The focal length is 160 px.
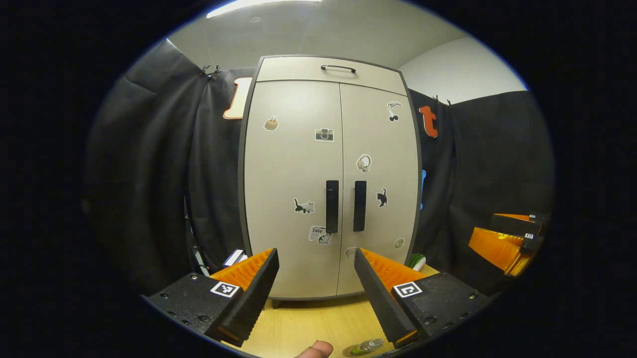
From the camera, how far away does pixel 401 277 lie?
8.2cm

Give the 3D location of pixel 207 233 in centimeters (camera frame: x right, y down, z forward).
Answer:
(-56.9, 30.4, 63.6)

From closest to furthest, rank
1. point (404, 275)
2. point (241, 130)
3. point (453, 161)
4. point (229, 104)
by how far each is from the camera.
point (404, 275) → point (241, 130) → point (229, 104) → point (453, 161)

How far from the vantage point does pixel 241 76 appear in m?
0.63

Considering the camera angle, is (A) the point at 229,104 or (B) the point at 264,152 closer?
(B) the point at 264,152

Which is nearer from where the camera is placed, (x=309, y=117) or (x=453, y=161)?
(x=309, y=117)

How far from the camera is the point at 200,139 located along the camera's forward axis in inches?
24.42

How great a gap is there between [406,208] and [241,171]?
46.0 cm

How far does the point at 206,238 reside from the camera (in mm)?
631

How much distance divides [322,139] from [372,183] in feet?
0.59

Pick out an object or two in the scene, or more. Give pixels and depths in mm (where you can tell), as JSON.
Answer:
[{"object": "dark handle", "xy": [338, 67], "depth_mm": 380}, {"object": "pale cabinet", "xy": [328, 174], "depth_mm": 375}, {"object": "wooden table", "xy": [308, 318]}, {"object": "small clear bottle", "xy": [367, 345]}]

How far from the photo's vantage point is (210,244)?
638 millimetres

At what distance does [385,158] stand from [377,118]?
0.432 ft

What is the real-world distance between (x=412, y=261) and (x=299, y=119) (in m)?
0.84

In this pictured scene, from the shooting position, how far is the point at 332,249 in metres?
0.39

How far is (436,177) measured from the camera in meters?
0.80

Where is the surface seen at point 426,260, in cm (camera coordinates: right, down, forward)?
(81.0, 67.3, 84.1)

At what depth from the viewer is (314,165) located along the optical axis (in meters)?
0.37
